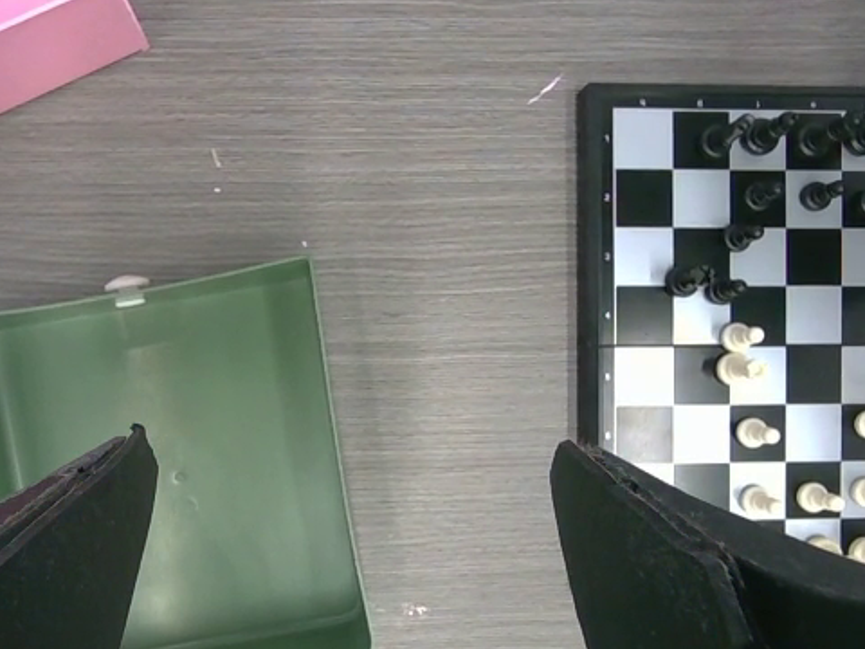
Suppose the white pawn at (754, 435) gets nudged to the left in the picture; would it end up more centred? yes
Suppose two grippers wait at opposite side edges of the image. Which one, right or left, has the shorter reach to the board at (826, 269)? right
